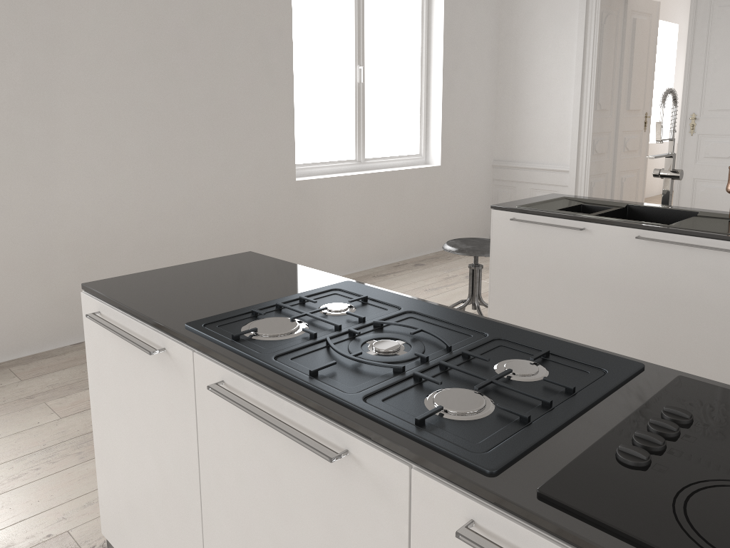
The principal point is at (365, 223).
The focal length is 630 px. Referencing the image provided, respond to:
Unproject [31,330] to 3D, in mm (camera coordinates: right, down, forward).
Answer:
(-1891, 608, 3575)

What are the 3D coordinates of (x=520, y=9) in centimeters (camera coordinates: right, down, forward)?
(152, -209, 616)

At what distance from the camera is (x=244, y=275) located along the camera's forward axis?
1.88 m

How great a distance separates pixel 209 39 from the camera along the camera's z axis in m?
4.12

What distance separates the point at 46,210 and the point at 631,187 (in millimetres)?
5446

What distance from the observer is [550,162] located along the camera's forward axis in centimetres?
614

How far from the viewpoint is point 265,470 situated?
3.94 ft

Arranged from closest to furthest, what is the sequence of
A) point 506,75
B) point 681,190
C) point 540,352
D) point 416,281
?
point 540,352 < point 416,281 < point 681,190 < point 506,75

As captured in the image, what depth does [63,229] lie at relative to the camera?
3.63 metres

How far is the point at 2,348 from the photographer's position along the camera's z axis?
3477 mm

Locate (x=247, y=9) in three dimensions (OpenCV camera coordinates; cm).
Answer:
(-80, -145, 428)

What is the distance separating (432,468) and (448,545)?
0.11 m

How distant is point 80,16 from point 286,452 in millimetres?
3220

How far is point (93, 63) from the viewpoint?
362cm

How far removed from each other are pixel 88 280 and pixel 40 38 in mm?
1390

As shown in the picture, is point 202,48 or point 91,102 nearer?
point 91,102

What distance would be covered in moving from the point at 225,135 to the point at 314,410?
345 centimetres

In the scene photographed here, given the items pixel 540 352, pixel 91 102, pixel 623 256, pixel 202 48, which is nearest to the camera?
pixel 540 352

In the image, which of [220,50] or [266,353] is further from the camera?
[220,50]

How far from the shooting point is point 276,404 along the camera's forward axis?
1.14 m

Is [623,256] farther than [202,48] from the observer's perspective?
No

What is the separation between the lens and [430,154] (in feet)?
19.8

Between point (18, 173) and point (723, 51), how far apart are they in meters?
5.51
